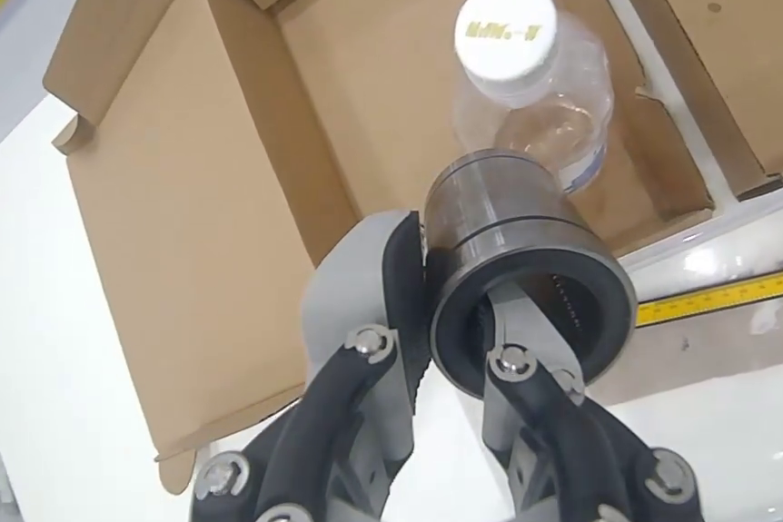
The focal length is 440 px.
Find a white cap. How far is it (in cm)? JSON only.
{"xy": [509, 24], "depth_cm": 12.0}
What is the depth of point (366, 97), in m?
0.331
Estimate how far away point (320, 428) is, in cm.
7.8
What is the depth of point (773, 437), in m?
0.254
